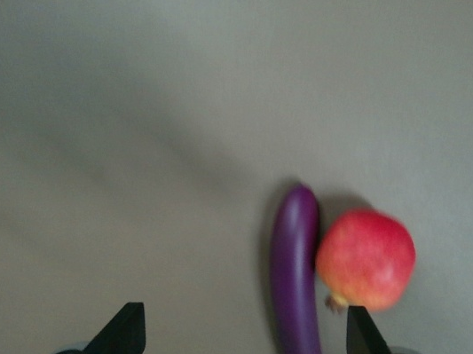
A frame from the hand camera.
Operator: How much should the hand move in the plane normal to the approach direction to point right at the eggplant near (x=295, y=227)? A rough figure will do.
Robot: right by 3 centimeters, up by 3 centimeters
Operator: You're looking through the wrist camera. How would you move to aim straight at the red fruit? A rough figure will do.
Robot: right by 8 centimeters, up by 2 centimeters
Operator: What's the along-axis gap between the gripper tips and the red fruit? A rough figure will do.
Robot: 8 centimeters
